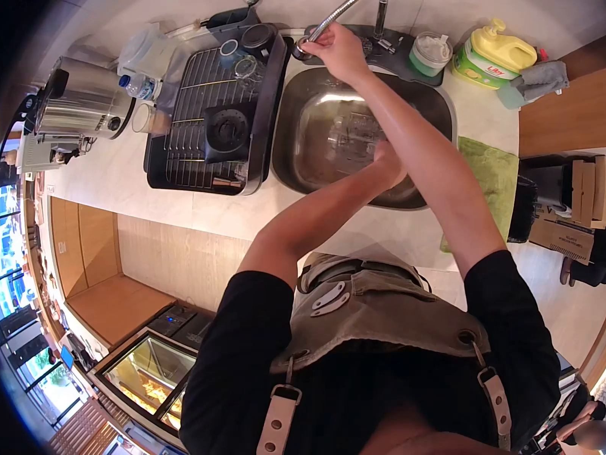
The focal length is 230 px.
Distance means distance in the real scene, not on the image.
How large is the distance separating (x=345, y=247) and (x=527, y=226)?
3.776 feet

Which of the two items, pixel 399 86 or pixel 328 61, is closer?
pixel 328 61

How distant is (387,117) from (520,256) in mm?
1801

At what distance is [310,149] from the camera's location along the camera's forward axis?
763 mm

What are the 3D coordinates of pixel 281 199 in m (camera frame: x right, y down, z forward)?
(-0.053, -0.068, 0.565)

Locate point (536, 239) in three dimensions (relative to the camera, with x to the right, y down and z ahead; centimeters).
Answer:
(165.7, 8.2, 103.3)

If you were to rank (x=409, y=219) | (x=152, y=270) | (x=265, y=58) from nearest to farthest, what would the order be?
(x=265, y=58) → (x=409, y=219) → (x=152, y=270)

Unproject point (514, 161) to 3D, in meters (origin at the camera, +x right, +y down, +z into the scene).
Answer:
(0.561, -0.185, 0.414)

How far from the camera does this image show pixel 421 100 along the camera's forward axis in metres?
0.581

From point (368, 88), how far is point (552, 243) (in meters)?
1.701

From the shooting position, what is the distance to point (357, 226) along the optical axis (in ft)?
1.763

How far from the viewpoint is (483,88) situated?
0.398 meters

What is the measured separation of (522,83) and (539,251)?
69.94 inches

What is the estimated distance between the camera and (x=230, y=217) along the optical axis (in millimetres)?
592

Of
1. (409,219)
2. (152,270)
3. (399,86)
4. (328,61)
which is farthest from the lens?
(152,270)

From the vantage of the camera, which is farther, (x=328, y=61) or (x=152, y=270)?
(x=152, y=270)

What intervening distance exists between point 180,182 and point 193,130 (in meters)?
0.142

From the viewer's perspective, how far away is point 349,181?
37.5 cm

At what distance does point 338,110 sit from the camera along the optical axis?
71.5cm

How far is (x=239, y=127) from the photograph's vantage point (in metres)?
0.457

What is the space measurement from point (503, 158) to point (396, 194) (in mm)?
375

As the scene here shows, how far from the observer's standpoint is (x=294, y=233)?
0.318 metres

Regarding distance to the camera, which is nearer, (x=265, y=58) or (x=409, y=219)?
(x=265, y=58)
